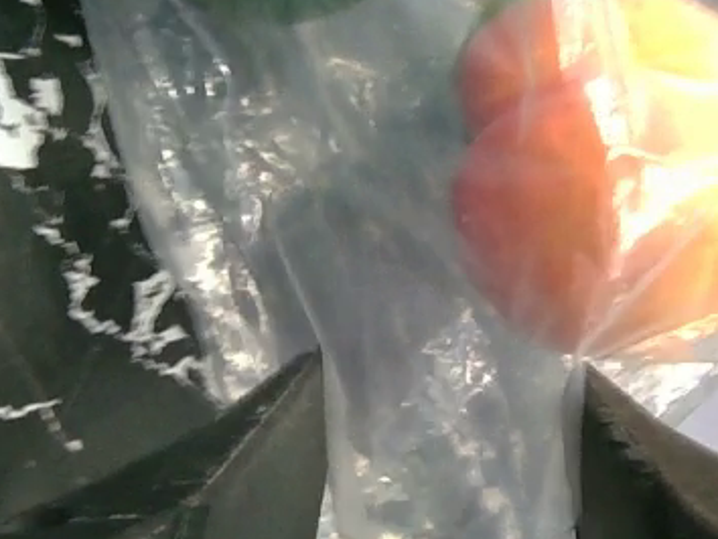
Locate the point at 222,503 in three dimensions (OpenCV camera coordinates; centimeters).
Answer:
(-1.4, 2.4, 8.4)

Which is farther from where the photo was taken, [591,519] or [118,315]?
[118,315]

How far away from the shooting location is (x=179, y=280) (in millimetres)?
192

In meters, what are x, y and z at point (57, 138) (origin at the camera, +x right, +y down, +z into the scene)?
(-0.060, -0.026, 0.167)

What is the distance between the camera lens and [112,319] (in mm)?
172

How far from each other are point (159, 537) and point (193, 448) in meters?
0.030

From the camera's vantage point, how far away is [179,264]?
0.629ft

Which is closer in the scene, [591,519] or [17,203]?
[591,519]

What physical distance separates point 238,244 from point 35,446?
6.5 centimetres

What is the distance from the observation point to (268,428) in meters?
0.107

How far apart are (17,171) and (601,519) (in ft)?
0.401

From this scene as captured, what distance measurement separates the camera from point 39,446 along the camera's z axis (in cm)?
15.1

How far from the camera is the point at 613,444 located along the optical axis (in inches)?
3.82

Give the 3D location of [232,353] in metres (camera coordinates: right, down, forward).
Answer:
(-0.031, 0.021, 0.202)

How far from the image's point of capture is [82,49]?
17.7cm

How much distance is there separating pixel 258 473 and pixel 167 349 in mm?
92

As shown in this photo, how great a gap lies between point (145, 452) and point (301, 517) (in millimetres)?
64

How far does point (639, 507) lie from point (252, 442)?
0.156 feet

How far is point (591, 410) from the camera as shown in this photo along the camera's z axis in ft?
0.373

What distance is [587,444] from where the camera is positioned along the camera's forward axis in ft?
0.369
